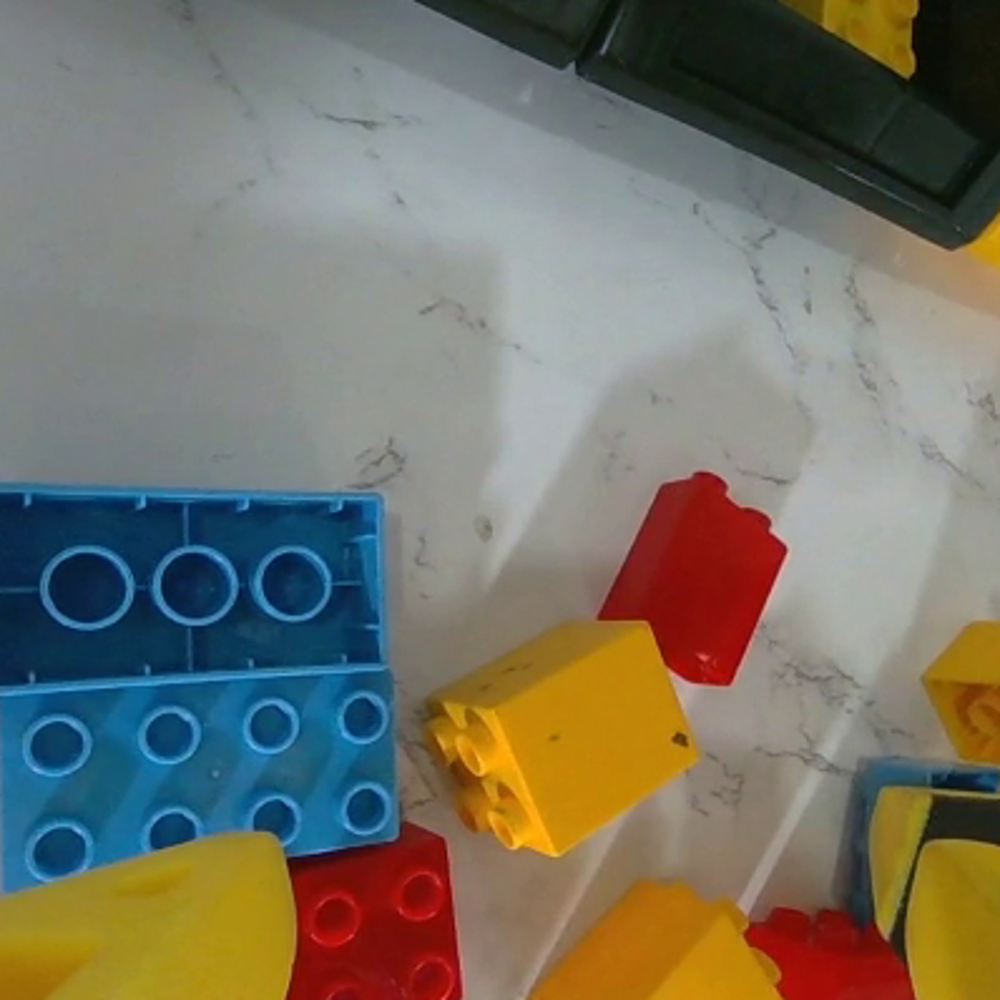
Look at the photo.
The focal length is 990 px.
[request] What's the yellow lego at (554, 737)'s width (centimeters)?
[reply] 4.9 cm.
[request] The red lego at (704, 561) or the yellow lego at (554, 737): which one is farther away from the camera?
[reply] The red lego.
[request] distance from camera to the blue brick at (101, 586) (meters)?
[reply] 0.155 m.
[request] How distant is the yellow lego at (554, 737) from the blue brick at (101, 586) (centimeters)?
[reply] 8.1 cm.
